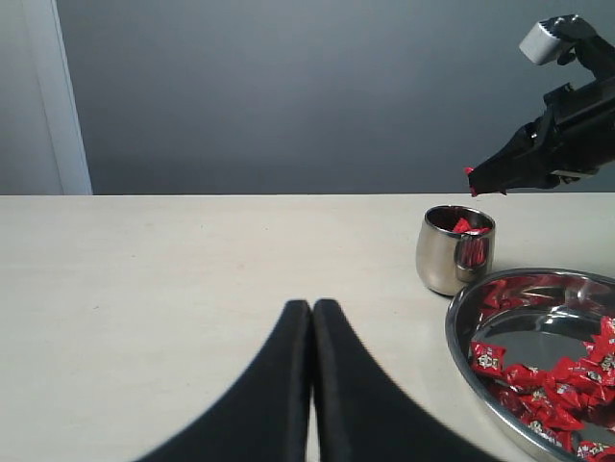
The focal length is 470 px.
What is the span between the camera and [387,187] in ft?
3.293

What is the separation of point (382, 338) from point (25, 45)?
30.07 inches

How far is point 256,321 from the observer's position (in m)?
0.460

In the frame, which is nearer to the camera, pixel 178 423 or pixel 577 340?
pixel 178 423

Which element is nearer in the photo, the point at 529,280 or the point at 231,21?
the point at 529,280

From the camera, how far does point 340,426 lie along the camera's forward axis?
66mm

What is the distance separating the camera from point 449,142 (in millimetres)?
969

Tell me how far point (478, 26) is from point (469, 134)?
205 millimetres

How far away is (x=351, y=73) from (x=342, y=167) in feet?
0.619

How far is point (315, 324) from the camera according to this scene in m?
0.102

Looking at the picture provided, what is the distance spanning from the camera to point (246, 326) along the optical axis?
45.2 centimetres

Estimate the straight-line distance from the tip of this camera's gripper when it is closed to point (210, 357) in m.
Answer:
0.323

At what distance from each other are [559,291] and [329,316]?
1.472ft

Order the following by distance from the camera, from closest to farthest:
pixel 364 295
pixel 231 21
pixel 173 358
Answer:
pixel 173 358 → pixel 364 295 → pixel 231 21

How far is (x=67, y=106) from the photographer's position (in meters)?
0.864

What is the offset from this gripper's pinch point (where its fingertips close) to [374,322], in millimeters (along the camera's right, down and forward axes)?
(66, 79, 345)

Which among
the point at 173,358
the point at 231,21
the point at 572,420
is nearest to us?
the point at 572,420

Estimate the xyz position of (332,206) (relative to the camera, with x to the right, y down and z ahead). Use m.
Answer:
(0.039, -0.005, 0.708)

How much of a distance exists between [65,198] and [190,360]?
1.340 feet

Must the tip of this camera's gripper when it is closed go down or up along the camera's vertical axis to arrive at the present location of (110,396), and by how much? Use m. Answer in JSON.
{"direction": "down", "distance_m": 0.114}

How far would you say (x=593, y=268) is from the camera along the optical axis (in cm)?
57.2

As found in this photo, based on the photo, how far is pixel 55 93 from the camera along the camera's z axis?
85.0 cm

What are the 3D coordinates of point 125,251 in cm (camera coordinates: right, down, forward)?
(-21.6, 5.0, 57.0)

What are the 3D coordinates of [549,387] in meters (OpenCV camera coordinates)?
(0.188, 0.137, 0.370)

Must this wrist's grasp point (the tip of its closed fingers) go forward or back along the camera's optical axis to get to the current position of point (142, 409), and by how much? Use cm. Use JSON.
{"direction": "forward", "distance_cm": 24.3}

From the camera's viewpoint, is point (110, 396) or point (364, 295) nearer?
point (110, 396)

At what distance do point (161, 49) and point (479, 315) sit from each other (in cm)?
69.7
